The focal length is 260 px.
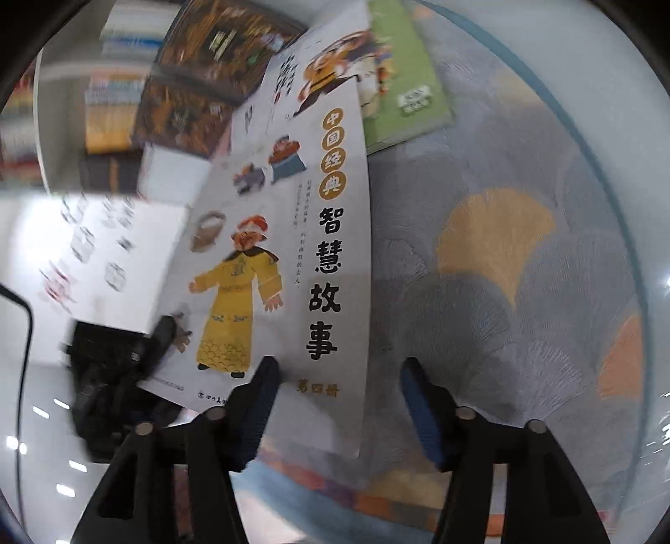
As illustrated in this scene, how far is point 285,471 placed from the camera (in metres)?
0.209

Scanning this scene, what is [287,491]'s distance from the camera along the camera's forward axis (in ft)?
0.682

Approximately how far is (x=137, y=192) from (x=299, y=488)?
2.925 feet

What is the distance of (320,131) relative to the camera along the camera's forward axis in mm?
158

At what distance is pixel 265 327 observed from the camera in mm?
143

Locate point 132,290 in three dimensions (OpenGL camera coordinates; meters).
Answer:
(-1.440, 0.040, -1.398)

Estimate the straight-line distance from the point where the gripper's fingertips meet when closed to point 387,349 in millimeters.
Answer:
27

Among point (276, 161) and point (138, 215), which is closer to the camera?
point (276, 161)

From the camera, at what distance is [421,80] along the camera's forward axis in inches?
4.25

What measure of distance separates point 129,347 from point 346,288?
147 mm

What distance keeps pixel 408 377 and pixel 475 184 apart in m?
0.091

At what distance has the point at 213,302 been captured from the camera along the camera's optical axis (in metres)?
0.160

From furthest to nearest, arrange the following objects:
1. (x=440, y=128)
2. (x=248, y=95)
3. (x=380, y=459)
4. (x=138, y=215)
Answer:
(x=138, y=215)
(x=248, y=95)
(x=380, y=459)
(x=440, y=128)

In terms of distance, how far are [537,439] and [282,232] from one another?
162 millimetres

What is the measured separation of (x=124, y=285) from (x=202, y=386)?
6.136 feet

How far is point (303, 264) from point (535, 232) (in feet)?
0.384

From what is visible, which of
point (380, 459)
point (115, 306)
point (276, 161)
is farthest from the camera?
point (115, 306)

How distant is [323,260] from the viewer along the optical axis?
137 mm

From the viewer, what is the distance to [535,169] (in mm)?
77

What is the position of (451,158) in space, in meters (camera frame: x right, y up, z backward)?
(0.056, 0.068, -0.107)

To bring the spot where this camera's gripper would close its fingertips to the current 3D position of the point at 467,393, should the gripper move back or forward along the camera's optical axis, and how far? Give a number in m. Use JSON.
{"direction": "back", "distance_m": 0.030}

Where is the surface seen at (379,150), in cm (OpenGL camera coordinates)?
(2.5, 9.0, -14.0)

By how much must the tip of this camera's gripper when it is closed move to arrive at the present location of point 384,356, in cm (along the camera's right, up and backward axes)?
(2.4, 0.4, -0.6)

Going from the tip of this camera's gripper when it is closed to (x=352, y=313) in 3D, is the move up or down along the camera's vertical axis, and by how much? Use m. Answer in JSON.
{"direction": "up", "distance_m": 0.028}

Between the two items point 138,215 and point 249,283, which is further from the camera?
point 138,215

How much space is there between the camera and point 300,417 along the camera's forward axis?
0.127 metres

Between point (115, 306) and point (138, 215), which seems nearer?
point (115, 306)
